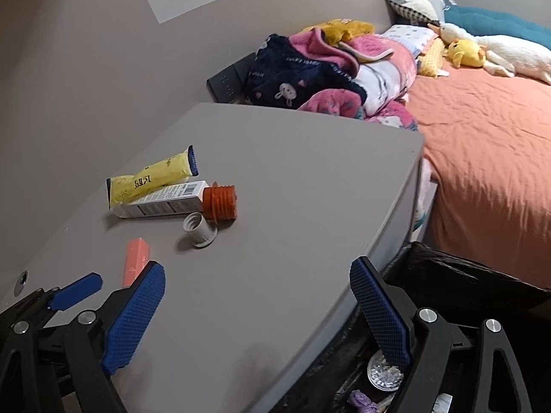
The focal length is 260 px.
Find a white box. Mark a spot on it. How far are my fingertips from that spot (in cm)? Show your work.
Where the fingertips would meet: at (258, 264), depth ≈ 12.9 cm
White box: at (183, 197), depth ≈ 29.3 cm
Ahead = object depth - fingertip depth = 29.3 - 12.9 = 16.4 cm
Right of the fingertips ≈ -8.6 cm
Down from the fingertips ≈ -3.1 cm
Total distance = √(ahead² + right² + down²) = √(16.4² + (-8.6)² + (-3.1)²) = 18.8 cm
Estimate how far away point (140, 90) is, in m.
0.476
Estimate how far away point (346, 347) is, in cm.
23.1
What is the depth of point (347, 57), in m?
0.486
